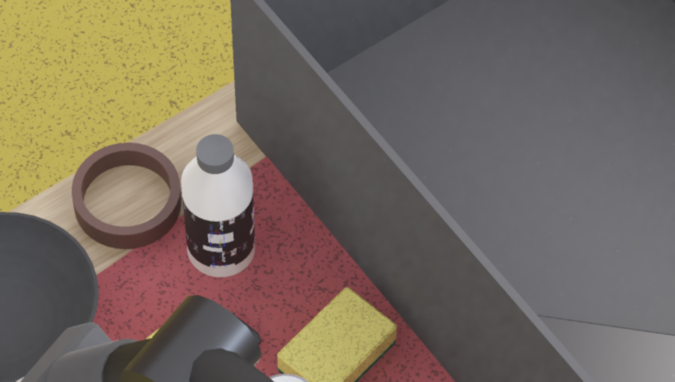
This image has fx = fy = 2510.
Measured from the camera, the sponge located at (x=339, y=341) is 2.05 m away.
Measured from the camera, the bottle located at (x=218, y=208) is 2.03 m away.
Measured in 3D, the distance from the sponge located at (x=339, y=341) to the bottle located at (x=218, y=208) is 0.15 m.
